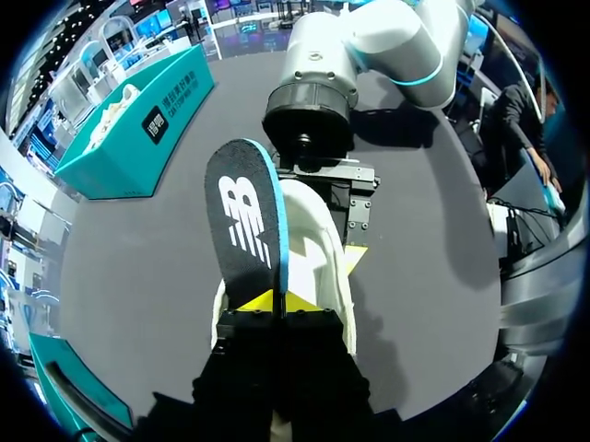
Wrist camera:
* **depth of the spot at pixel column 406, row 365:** 15.2 centimetres
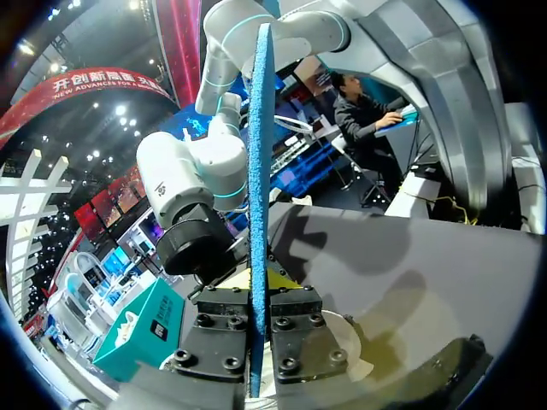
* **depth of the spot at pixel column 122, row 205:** 454.5 centimetres
